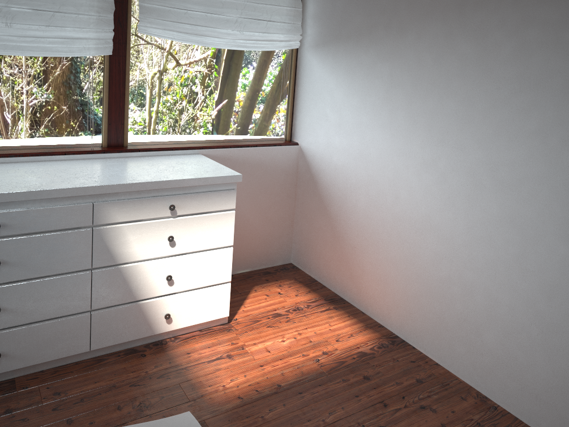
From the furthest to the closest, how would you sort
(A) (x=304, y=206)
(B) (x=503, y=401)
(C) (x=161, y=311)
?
(A) (x=304, y=206) → (C) (x=161, y=311) → (B) (x=503, y=401)

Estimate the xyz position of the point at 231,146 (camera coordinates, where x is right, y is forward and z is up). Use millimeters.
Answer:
(-357, 3326, 452)

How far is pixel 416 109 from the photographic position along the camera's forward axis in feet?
8.66

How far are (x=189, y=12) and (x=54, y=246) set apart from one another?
1569 mm

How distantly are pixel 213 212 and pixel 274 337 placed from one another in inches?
30.6

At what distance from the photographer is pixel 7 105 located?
2622mm

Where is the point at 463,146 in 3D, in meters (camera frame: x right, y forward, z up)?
(0.89, 2.42, 0.33)

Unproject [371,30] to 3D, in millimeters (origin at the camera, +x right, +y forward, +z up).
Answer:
(527, 2837, 1089)

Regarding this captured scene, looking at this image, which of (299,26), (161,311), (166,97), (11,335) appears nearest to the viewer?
(11,335)

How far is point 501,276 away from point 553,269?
261 millimetres

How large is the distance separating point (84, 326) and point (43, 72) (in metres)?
1.37

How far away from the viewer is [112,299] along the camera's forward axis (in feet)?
8.31

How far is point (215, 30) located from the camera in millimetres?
3003

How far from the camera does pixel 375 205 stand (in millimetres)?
3017

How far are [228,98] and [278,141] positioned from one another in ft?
1.72

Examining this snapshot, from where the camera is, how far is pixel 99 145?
2.95m

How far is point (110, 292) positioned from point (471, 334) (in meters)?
1.78

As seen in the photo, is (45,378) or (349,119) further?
(349,119)

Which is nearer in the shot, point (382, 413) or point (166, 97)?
point (382, 413)

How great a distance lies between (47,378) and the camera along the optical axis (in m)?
2.44

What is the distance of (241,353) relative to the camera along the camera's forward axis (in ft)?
8.97

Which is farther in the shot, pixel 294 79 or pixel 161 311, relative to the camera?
pixel 294 79

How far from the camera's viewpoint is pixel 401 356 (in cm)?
281
